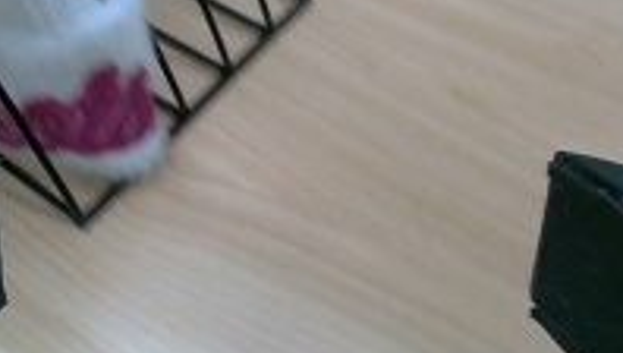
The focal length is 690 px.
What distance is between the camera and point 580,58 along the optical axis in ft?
1.09

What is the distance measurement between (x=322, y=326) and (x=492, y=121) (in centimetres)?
12.2

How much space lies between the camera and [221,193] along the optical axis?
26.7cm

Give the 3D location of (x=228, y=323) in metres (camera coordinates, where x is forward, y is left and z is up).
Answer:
(0.238, 0.029, -0.051)

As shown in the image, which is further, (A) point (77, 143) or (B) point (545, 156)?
(B) point (545, 156)

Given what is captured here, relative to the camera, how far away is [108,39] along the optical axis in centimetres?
21.7

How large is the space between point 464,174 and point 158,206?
0.402ft

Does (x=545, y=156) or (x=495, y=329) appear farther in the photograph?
(x=545, y=156)

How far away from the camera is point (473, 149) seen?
0.29m

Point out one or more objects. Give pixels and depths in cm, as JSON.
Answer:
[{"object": "pink-lettered cuff", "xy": [61, 102], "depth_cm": 22.5}]

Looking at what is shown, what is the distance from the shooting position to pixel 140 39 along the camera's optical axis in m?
0.23

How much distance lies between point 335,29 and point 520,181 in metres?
0.11

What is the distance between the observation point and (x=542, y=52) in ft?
1.09

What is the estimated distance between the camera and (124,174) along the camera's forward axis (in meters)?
0.26

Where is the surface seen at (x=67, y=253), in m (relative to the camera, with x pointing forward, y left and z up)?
(0.243, 0.090, -0.029)

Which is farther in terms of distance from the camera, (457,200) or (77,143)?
(457,200)

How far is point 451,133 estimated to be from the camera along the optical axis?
0.979ft

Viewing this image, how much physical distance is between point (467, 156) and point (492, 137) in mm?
16
